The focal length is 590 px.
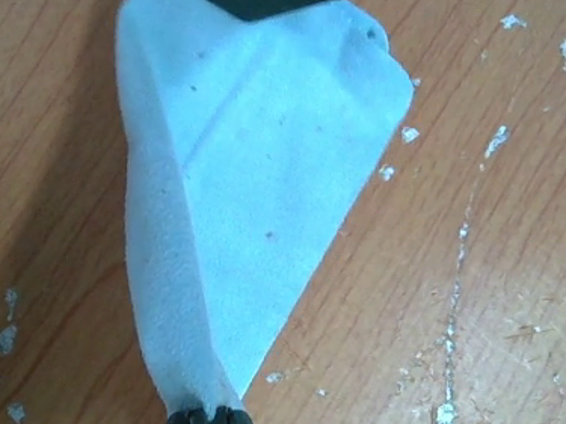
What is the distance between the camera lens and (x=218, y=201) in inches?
5.56

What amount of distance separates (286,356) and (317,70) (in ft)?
0.235

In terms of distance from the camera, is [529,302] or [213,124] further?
[529,302]

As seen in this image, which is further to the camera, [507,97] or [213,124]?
[507,97]

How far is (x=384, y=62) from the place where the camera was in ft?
0.520

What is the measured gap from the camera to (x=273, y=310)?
144 mm

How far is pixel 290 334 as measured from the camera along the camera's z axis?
145mm

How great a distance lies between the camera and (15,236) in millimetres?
132

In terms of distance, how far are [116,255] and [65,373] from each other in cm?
3.0

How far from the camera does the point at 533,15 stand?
6.94 inches

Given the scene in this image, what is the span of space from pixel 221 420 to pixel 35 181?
0.080m

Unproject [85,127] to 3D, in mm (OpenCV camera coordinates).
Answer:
(-48, -21, 140)

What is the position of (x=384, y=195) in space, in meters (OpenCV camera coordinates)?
(0.025, -0.004, 0.157)

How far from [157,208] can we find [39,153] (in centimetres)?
4.0

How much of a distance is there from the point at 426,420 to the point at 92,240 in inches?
3.68

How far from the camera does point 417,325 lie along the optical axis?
15.4 cm

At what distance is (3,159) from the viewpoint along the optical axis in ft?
0.438

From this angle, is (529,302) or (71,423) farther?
(529,302)

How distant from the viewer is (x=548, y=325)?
163mm

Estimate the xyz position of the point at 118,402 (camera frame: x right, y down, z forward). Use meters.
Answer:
(-0.038, 0.044, 0.132)

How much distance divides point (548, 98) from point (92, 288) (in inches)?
5.20
